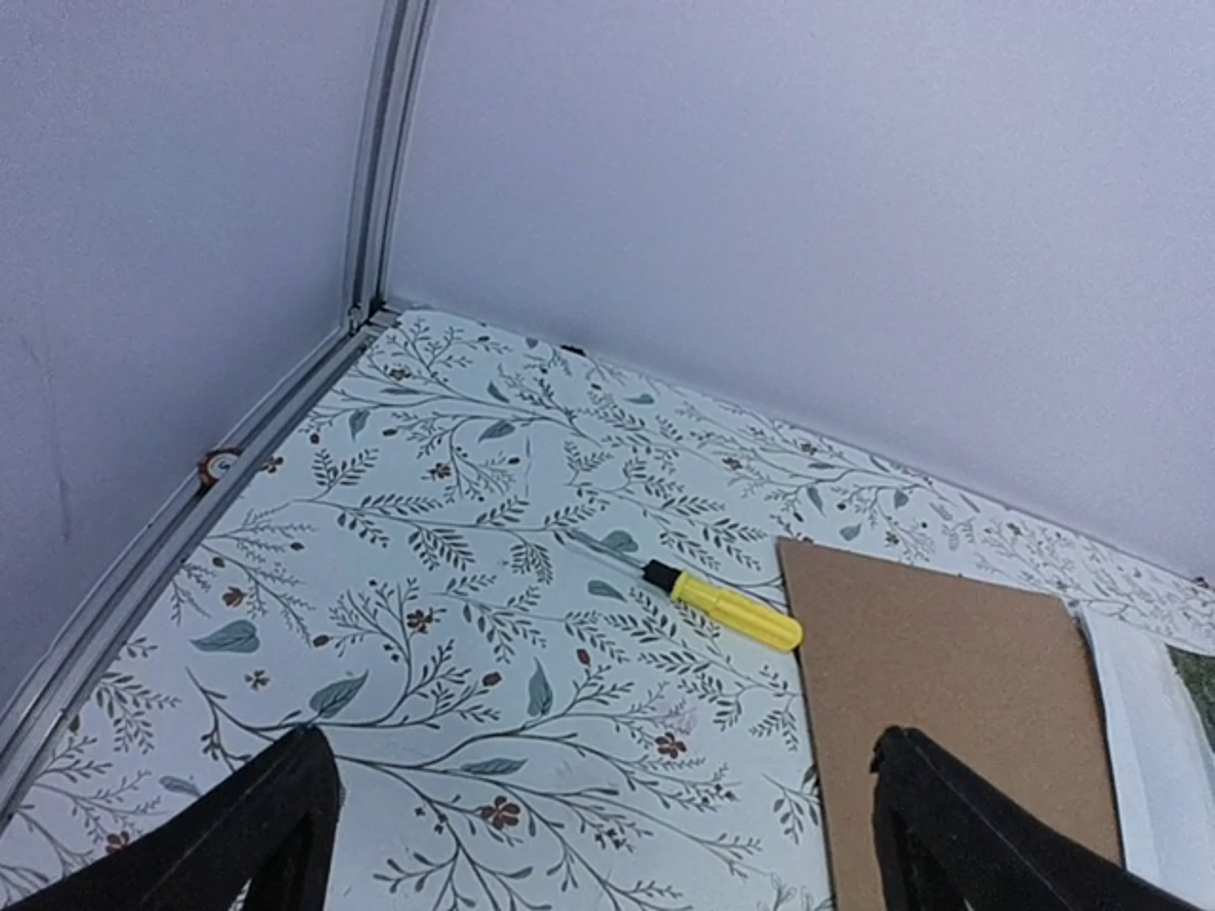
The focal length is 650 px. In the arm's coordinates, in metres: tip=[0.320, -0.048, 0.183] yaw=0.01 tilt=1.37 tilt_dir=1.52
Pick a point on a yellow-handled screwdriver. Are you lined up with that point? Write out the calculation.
Yellow-handled screwdriver: pixel (731, 608)
Going straight down, the gripper lands: below the picture
Gap right in the picture ≈ 0.126 m
Gap up in the picture ≈ 0.184 m
Picture right, in the arm's axes = (cos(yaw), sin(yaw)) = (cos(0.01), sin(0.01)) = (1.000, 0.010)
Picture up, in the arm's axes = (-sin(yaw), cos(yaw)) = (-0.010, 1.000)
Move = gap right · picture right + gap up · picture up = 0.126 · (1.000, 0.010) + 0.184 · (-0.010, 1.000) = (0.124, 0.185) m
Goal = tip + move = (0.320, -0.048) + (0.124, 0.185) = (0.444, 0.137) m
Distance to move = √(0.124² + 0.185²) = 0.223 m
Lined up (within 0.02 m)? 0.223 ≥ 0.02, so no
